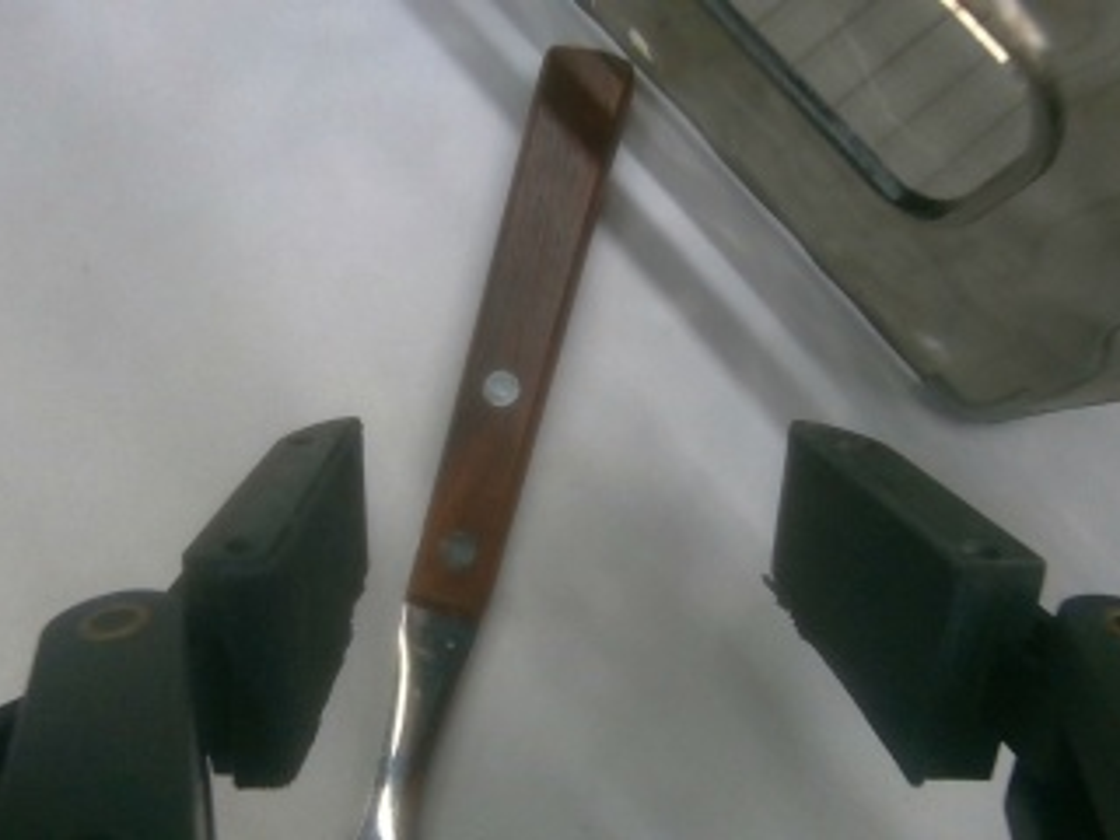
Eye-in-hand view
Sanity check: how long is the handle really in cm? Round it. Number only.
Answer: 10
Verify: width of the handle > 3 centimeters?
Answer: nope
